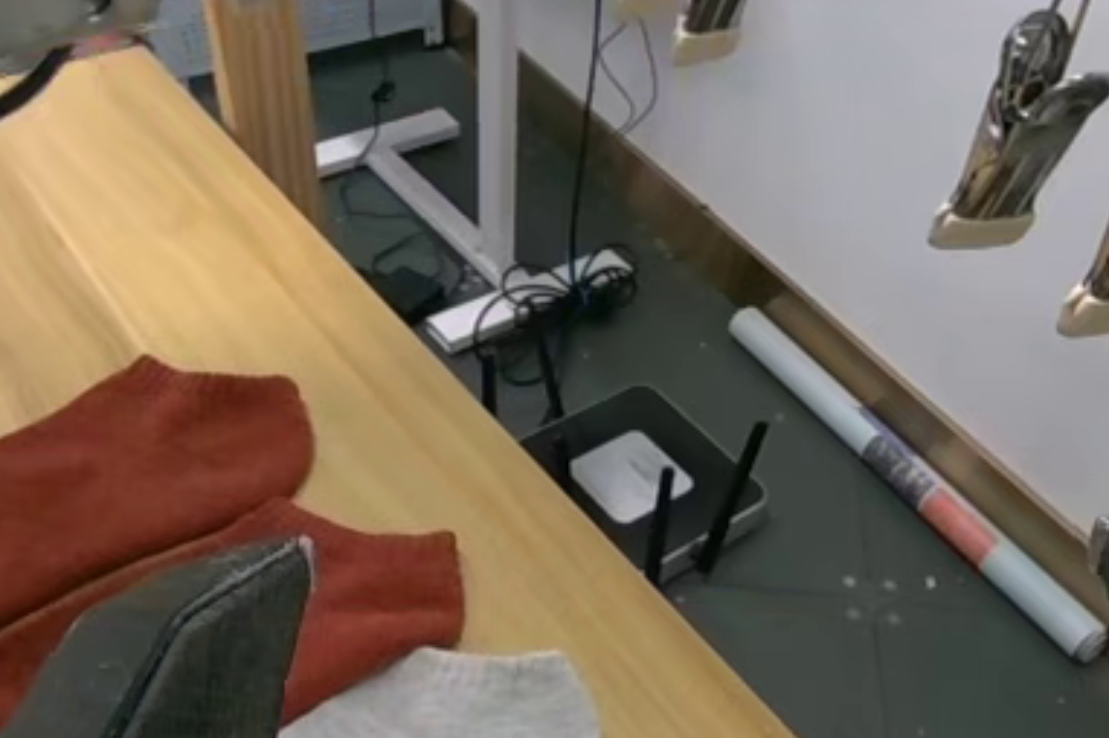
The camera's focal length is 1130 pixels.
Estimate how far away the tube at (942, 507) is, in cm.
135.3
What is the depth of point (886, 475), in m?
1.298
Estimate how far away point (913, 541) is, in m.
1.250
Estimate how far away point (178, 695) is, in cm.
7.4
